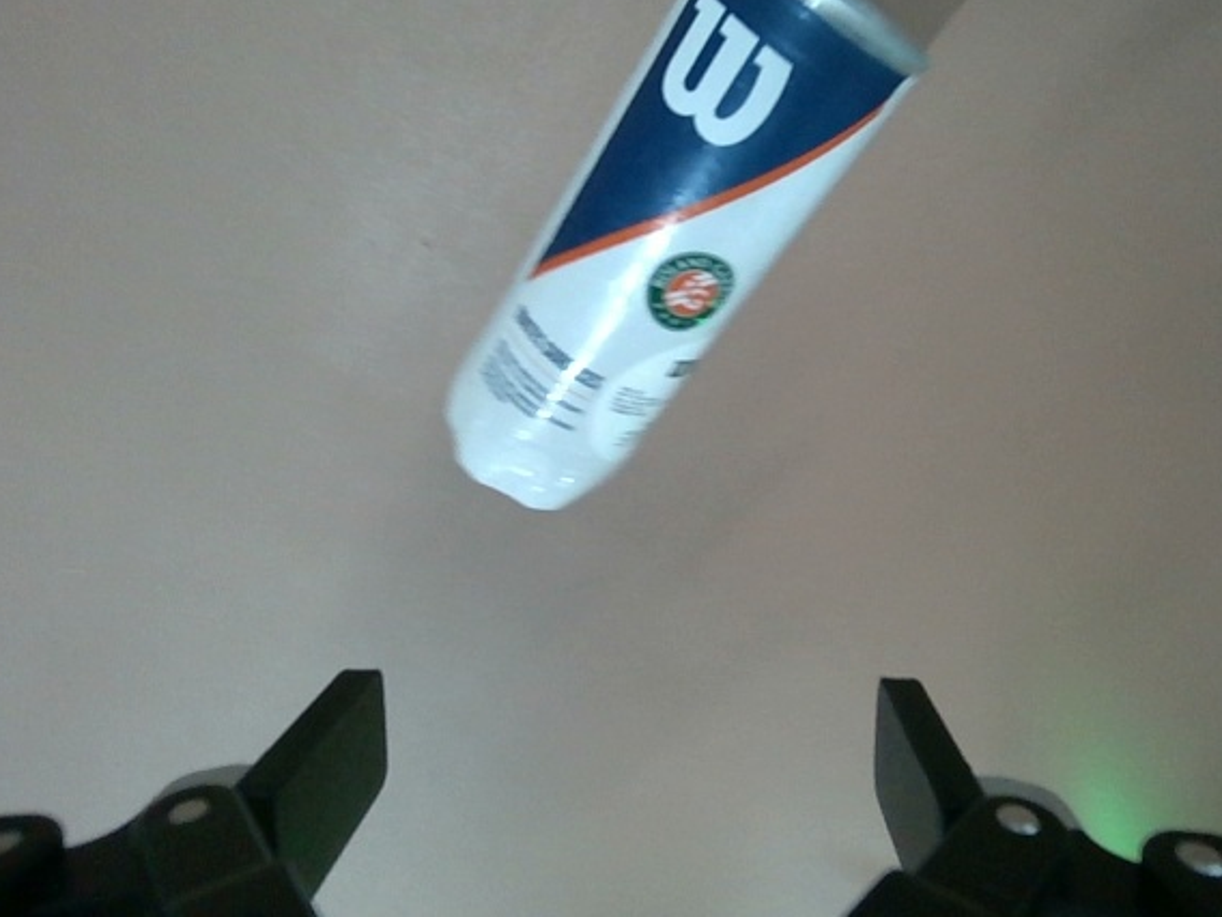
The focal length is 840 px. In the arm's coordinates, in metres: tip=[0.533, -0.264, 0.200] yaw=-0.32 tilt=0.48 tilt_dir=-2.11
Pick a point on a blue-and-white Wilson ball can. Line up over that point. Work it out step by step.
Blue-and-white Wilson ball can: pixel (659, 250)
Going straight down, the gripper lands at: (701, 360)
Error right in the picture ≈ -0.011 m
Error up in the picture ≈ 0.045 m
Picture right, in the arm's axes = (cos(yaw), sin(yaw)) = (cos(-0.32), sin(-0.32)) = (0.949, -0.315)
Picture up, in the arm's axes = (-sin(yaw), cos(yaw)) = (0.315, 0.949)
Move = error right · picture right + error up · picture up = -0.011 · (0.949, -0.315) + 0.045 · (0.315, 0.949) = (0.004, 0.046) m
New position = tip + move = (0.533, -0.264) + (0.004, 0.046) = (0.537, -0.218) m
Length of the move = √(0.004² + 0.046²) = 0.046 m
Lined up already (within 0.02 m)? 0.046 ≥ 0.02, so no
